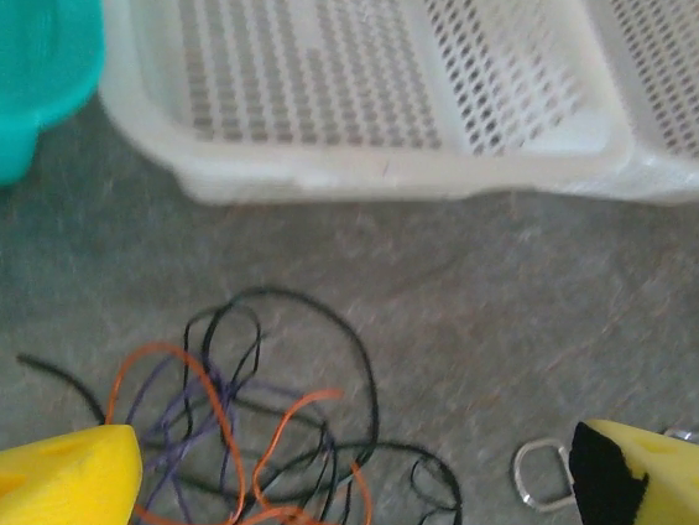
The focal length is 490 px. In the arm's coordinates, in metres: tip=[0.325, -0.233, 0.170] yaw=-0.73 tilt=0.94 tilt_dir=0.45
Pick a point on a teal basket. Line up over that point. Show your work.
Teal basket: pixel (31, 36)
Where the gripper would land: (201, 461)
Offset right in the image ≈ -0.109 m
Offset up in the image ≈ 0.200 m
Image right, in the arm's axes = (cos(yaw), sin(yaw)) = (cos(-0.73), sin(-0.73)) = (0.745, -0.667)
Image up, in the arm's axes = (-sin(yaw), cos(yaw)) = (0.667, 0.745)
Move = offset right * image right + offset up * image up = -0.109 * (0.745, -0.667) + 0.200 * (0.667, 0.745) = (0.052, 0.222) m
New position = tip + move = (0.325, -0.233) + (0.052, 0.222) = (0.377, -0.011) m
Distance to move = sqrt(0.052^2 + 0.222^2) = 0.228 m
Lined up before moving (within 0.02 m)? 0.228 >= 0.02, so no
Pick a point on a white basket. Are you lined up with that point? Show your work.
White basket: pixel (272, 83)
Where the gripper would land: (201, 461)
Offset right in the image ≈ 0.019 m
Offset up in the image ≈ 0.221 m
Image right, in the arm's axes = (cos(yaw), sin(yaw)) = (cos(-0.73), sin(-0.73)) = (0.745, -0.667)
Image up, in the arm's axes = (-sin(yaw), cos(yaw)) = (0.667, 0.745)
Move = offset right * image right + offset up * image up = 0.019 * (0.745, -0.667) + 0.221 * (0.667, 0.745) = (0.162, 0.152) m
New position = tip + move = (0.325, -0.233) + (0.162, 0.152) = (0.487, -0.081) m
Distance to move = sqrt(0.162^2 + 0.152^2) = 0.222 m
Lined up (within 0.02 m)? 0.222 >= 0.02, so no
